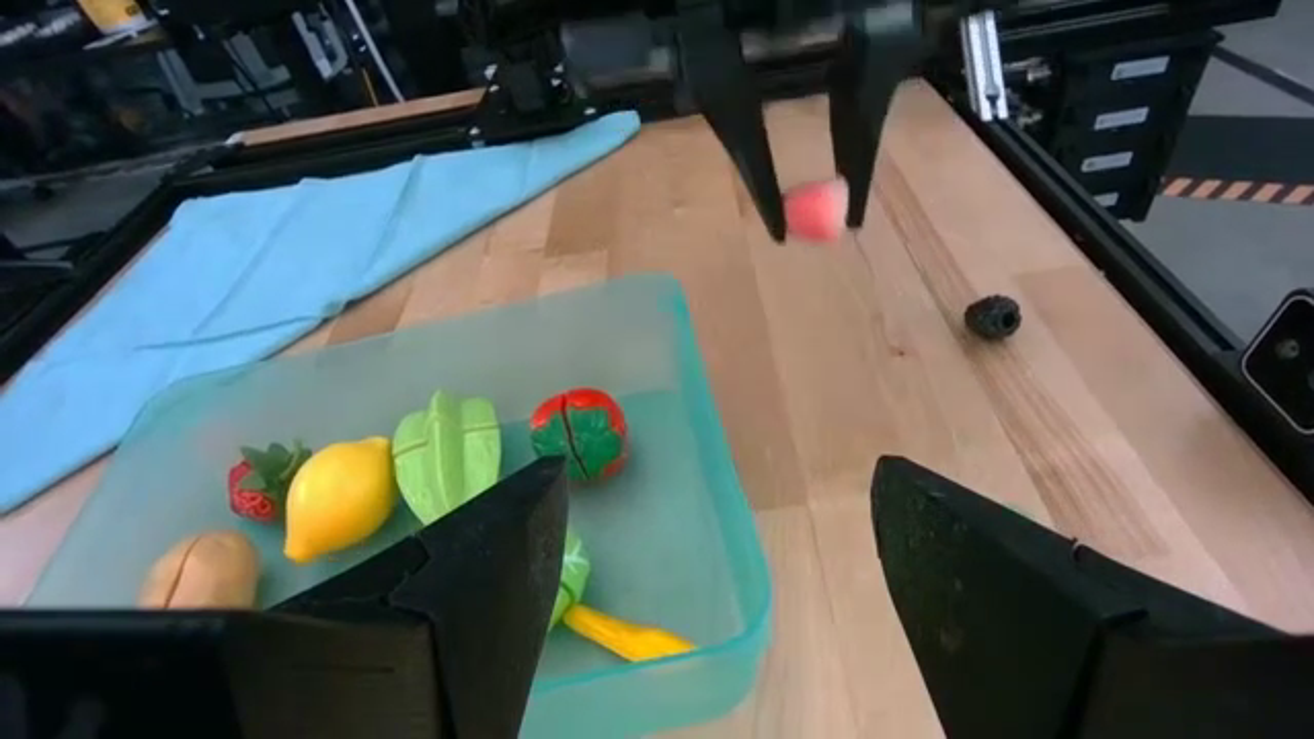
Operator: With the camera turned upside down around its lens axis, which side of the lemon would the small pink-red round fruit at (816, 208) be on, right or left?
Robot: Left.
Operator: Would sliding the small pink-red round fruit at (816, 208) a little rightward in the image bring it nearer to the lemon?
Robot: No.
Operator: With the small pink-red round fruit at (816, 208) in the right hand and the lemon in the left, each pinched across its width, which hand has the smaller gap between its fingers, right arm or left arm?
Robot: Right arm.
Operator: If a lid made to fit the small pink-red round fruit at (816, 208) were put over the lemon, would it be too small?
Robot: Yes.
